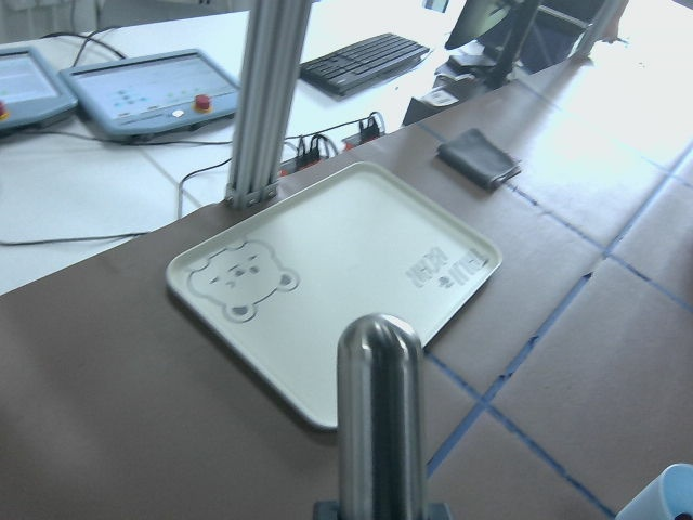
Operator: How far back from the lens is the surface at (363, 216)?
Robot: 0.70 m
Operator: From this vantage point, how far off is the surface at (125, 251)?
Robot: 0.56 m
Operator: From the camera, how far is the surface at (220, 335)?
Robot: 0.51 m
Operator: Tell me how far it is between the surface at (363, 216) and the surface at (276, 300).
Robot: 0.20 m
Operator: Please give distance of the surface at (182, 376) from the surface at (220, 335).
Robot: 0.06 m
